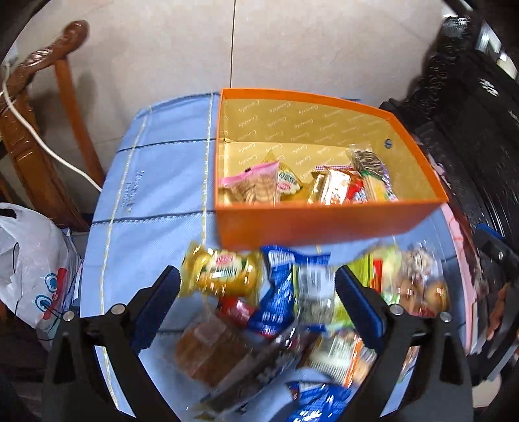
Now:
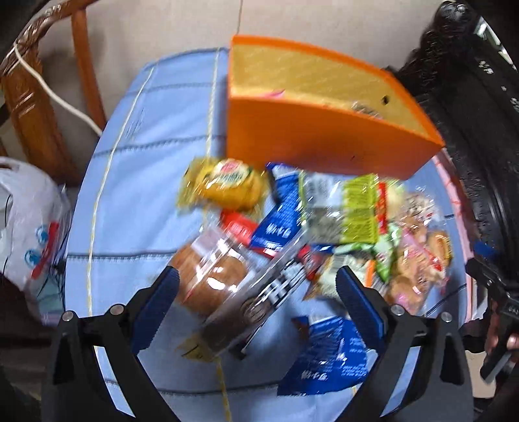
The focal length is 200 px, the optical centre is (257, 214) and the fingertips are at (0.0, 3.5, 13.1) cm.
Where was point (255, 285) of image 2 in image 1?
[251, 371]
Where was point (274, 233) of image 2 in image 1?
[269, 319]
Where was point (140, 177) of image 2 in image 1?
[140, 255]
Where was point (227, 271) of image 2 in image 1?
[226, 356]
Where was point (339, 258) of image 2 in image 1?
[327, 342]
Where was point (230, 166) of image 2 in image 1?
[224, 259]
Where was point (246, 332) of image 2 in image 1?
[244, 400]
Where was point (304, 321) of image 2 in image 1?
[295, 388]
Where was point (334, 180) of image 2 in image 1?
[326, 271]
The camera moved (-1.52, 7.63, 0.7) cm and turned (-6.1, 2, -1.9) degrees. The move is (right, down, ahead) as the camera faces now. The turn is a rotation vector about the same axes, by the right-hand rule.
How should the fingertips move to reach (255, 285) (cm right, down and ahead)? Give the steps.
Same point in image 1: (251, 371)
Lens distortion: too large to triangulate
Estimated depth ≈ 15.4 cm
Right of the camera ≈ -0.2 cm
Down from the camera ≈ 5.7 cm
From the fingertips = (right, down, depth) - fingertips = (-0.2, 5.7, 15.4) - (0.0, 3.5, 13.1) = (-0.2, 2.2, 2.3) cm
Between the fingers? no
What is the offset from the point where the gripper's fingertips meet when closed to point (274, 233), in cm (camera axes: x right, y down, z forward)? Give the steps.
Same point in image 1: (269, 319)
Lens distortion: too large to triangulate
Estimated depth ≈ 20.6 cm
Right of the camera = (x - centre x) * depth / focal length = (274 - 257) * 20.6 / 200 = 1.8 cm
Down from the camera = (y - centre y) * depth / focal length = (233 - 214) * 20.6 / 200 = 2.0 cm
From the fingertips = (right, down, depth) - fingertips = (1.8, 2.0, 20.6) - (0.0, 3.5, 13.1) = (1.8, -1.5, 7.5) cm
Between the fingers? no
